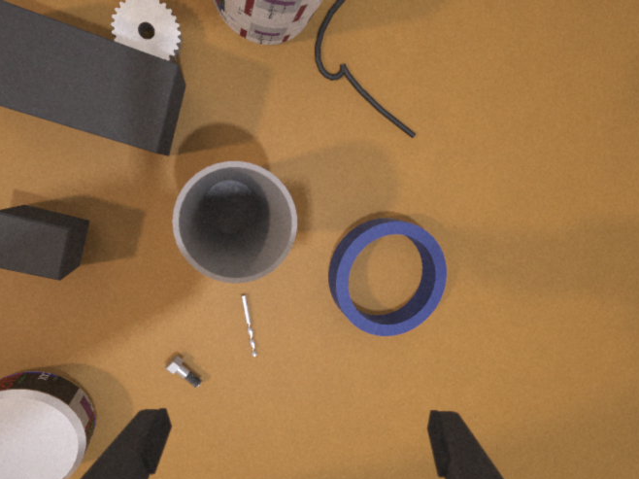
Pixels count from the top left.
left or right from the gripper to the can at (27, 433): left
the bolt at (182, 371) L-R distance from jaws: 10.4 centimeters to the left
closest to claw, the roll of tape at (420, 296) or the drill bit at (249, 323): the drill bit
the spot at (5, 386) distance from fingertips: 26.2 centimeters
